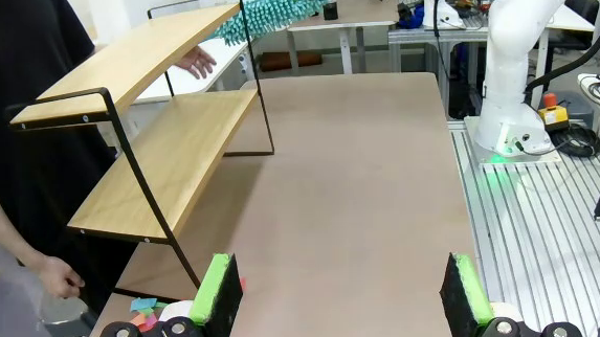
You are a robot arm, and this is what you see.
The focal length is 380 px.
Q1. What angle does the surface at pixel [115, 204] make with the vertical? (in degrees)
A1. 89 degrees.

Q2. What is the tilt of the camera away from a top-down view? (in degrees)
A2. 54 degrees.

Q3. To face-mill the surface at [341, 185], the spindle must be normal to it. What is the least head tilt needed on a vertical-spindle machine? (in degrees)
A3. 0 degrees.

